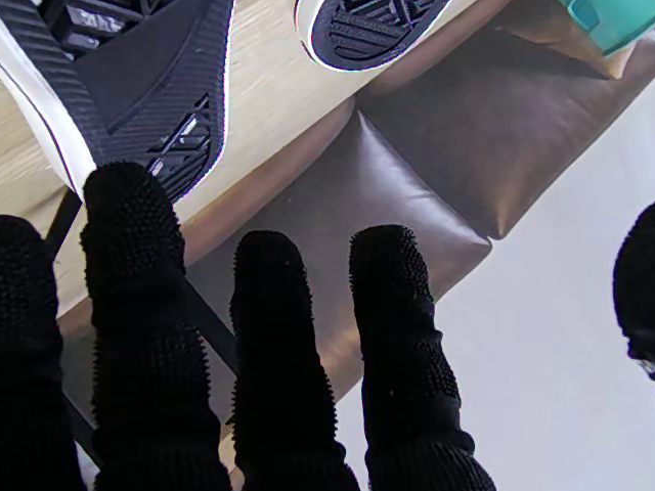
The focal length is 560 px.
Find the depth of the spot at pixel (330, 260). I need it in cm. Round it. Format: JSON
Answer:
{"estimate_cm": 55}
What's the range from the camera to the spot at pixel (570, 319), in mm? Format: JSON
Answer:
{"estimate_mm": 584}
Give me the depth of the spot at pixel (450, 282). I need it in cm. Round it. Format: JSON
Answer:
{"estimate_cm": 57}
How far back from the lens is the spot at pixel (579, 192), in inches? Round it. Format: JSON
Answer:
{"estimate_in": 25}
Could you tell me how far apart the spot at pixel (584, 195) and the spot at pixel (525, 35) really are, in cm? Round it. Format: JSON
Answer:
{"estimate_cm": 20}
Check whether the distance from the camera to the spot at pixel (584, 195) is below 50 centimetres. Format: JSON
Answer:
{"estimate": false}
